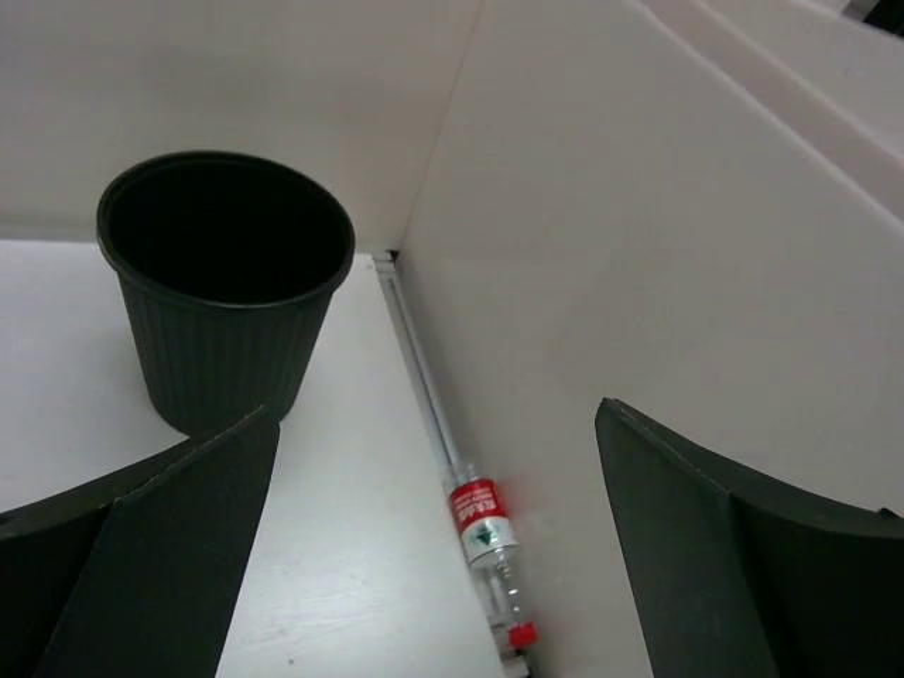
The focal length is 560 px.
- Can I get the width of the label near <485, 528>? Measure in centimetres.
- Close to 6.1 cm.
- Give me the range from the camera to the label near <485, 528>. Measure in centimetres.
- Around 66.7 cm.
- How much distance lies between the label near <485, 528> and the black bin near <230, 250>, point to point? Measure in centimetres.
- My estimate is 45.8 cm.
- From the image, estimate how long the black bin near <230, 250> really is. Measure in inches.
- That's around 12.4 in.
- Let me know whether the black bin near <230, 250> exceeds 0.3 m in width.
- no
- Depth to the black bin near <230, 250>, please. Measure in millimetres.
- That's 682 mm.
